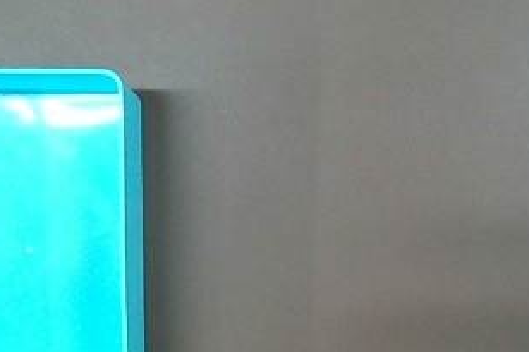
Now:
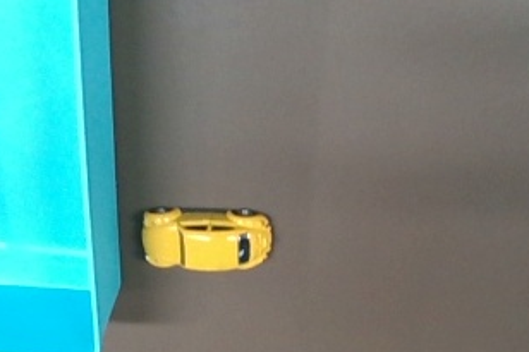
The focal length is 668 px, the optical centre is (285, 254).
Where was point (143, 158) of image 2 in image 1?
[167, 289]
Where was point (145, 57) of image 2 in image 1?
[170, 206]
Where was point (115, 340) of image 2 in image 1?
out of view
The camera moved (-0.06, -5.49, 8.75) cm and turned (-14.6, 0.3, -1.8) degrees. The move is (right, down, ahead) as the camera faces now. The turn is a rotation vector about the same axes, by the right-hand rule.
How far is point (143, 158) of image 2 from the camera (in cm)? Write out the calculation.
Same point in image 1: (167, 289)
Lens distortion: small
With the camera's turn undone = (167, 289) rotated by (14.6, -0.3, 1.8) degrees = (163, 113)
Parallax in y = 113 - 158 = -45 px
Pixels from centre = 113 - 254 = -141 px
Depth = (focal length * move down - pixels from centre * move ahead) / parallax = (668 * (-5.49) - (-141) * 8.75) / (-45) = (-3667.32 - (-1233.75)) / (-45) = -2433.57 / (-45) = 54.1 cm
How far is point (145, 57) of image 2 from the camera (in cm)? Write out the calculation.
Same point in image 1: (170, 206)
Lens distortion: small
With the camera's turn undone = (170, 206) rotated by (14.6, -0.3, 1.8) degrees = (165, 24)
Parallax in y = 24 - 57 = -33 px
Pixels from centre = 24 - 254 = -230 px
Depth = (focal length * move down - pixels from centre * move ahead) / parallax = (668 * (-5.49) - (-230) * 8.75) / (-33) = (-3667.32 - (-2012.5)) / (-33) = -1654.82 / (-33) = 50.1 cm
